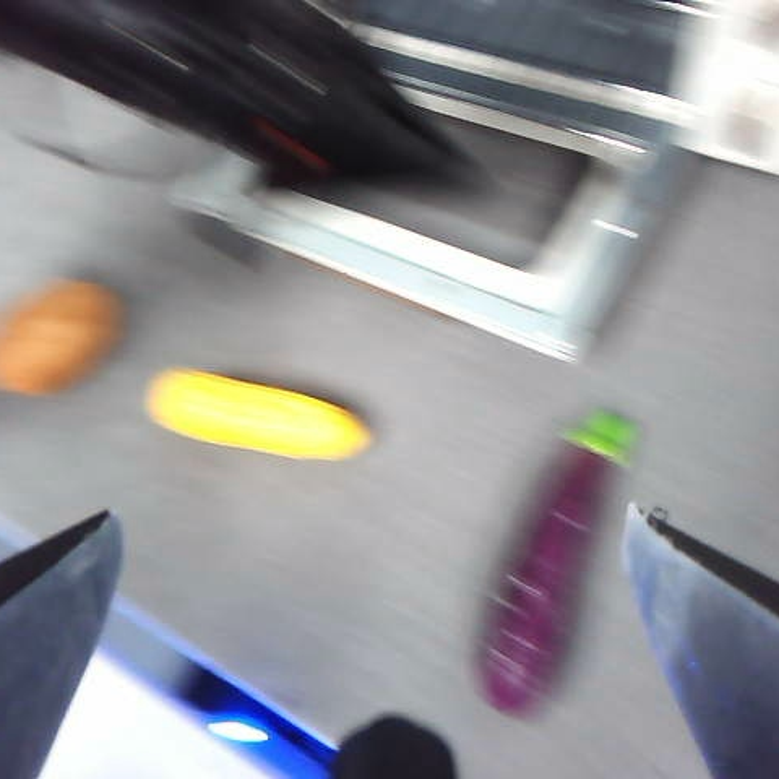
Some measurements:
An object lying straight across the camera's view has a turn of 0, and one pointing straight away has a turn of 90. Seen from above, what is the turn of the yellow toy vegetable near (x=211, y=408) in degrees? about 19°
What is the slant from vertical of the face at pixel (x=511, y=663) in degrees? about 82°
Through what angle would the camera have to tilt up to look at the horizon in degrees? about 67°
